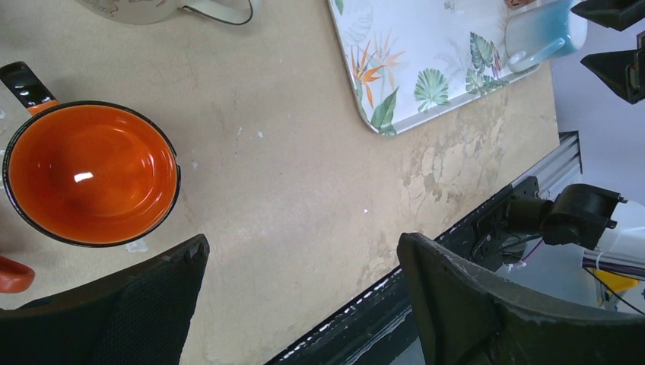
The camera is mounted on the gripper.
Only counting the approach direction, the leaf-print tray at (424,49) is forward of the fingertip plane by 0.355 m.
Along where the gripper points, the separation between its tips and the mug at (93,174) is 0.098 m.
In the photo, the leaf-print tray is found to the right of the gripper.
